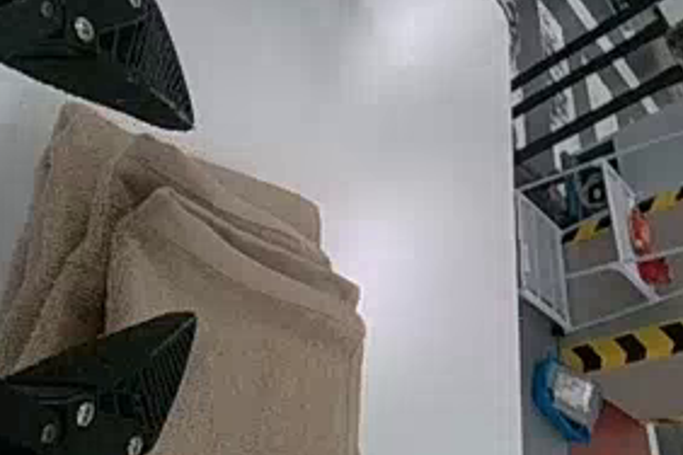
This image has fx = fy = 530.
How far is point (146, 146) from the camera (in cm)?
28.5
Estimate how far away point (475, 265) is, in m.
0.541
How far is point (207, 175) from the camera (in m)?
0.308
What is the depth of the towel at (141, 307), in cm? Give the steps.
Physical span ≈ 19.3 cm
Edge pixels: (2, 303), (353, 314)
Span in pixels = √((353 - 2)² + (314 - 303)²) = 351 px
Distance from the camera = focal length × physical span / span in pixels = 530 × 19.3 / 351 = 29.1 cm
